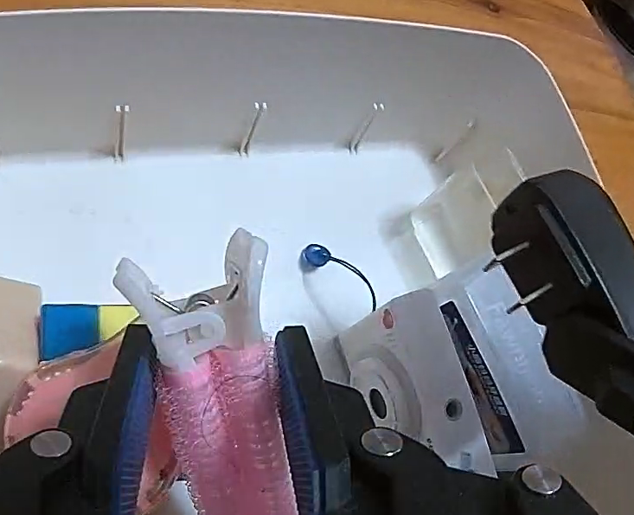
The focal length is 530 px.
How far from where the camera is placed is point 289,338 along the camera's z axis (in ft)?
0.371

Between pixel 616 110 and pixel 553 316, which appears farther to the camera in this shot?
pixel 616 110

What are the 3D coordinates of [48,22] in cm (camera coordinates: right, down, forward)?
(-8.7, -7.7, 14.7)

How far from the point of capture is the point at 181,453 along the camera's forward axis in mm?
112

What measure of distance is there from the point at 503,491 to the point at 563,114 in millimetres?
192

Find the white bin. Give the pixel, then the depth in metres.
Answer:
(125, 35), 0.163 metres

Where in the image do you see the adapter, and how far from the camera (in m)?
[584,252], 0.124 m

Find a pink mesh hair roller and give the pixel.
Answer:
[238,460]

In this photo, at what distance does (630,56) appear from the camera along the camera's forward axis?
1.276 m

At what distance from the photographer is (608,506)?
0.650 ft

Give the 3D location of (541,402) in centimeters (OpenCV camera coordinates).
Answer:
(9.0, 5.8, 19.2)

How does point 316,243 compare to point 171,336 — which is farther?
point 316,243

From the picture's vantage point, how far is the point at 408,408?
183 millimetres

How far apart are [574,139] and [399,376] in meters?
0.130

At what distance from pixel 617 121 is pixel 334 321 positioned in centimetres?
33.1

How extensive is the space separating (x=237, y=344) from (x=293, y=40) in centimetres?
12.9

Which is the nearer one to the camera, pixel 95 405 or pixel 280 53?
pixel 95 405

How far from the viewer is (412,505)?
6.9 centimetres

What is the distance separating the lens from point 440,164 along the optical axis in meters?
0.291

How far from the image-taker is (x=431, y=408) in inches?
6.98
